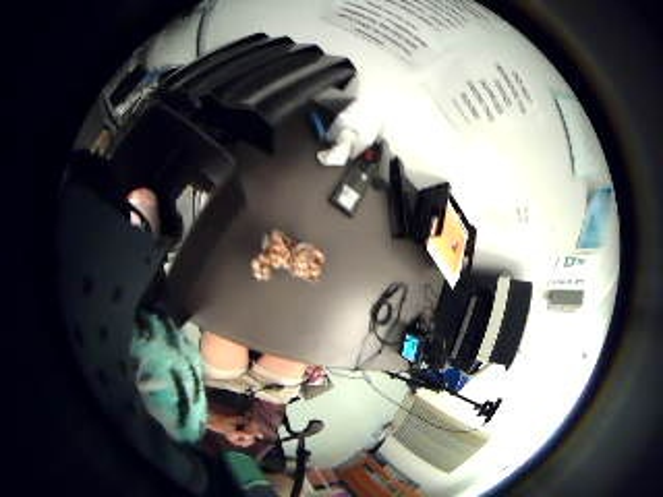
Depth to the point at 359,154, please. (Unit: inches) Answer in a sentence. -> From where the picture was taken, the point at 359,154 is about 18.9 inches away.
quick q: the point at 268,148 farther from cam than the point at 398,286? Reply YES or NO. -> NO.
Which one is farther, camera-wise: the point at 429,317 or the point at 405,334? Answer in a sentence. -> Of the point at 429,317 and the point at 405,334, the more distant from the viewpoint is the point at 429,317.
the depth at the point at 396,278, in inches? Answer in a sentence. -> From the lens, the point at 396,278 is about 21.3 inches away.
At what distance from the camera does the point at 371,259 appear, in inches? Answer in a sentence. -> Along the camera's viewing axis, the point at 371,259 is 19.5 inches out.
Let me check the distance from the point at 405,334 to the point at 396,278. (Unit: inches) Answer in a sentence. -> The point at 396,278 lies at a distance from the point at 405,334 of about 9.9 inches.
